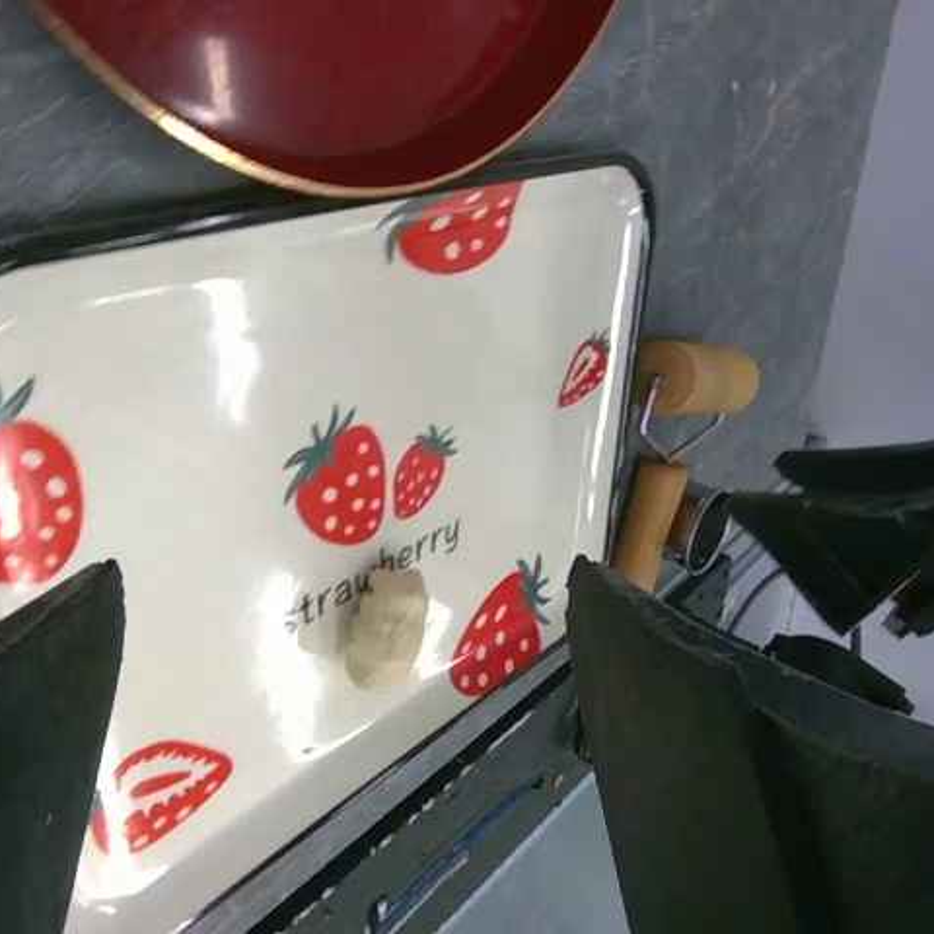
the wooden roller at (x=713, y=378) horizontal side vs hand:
Right.
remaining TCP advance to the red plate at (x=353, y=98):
19 centimeters.
